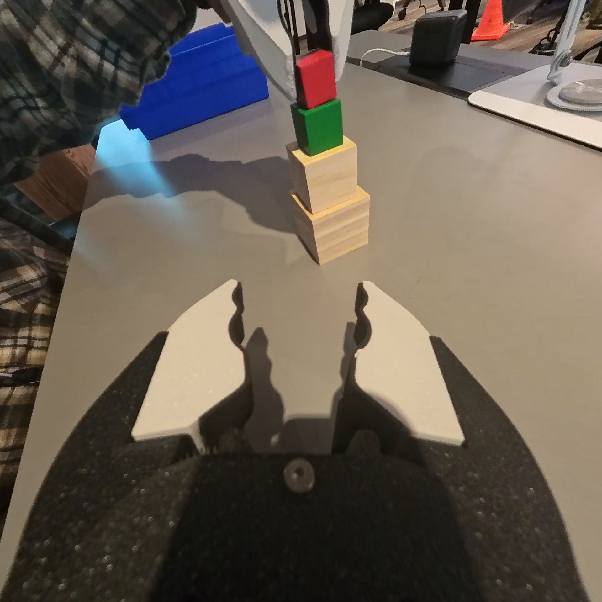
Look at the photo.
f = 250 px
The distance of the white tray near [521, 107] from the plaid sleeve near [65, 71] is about 502 millimeters.
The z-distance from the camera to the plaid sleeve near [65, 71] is 233 millimeters.
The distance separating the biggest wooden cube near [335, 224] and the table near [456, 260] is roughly 104 millimeters.
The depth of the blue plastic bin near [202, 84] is 469 millimeters.
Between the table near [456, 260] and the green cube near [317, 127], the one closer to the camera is the green cube.
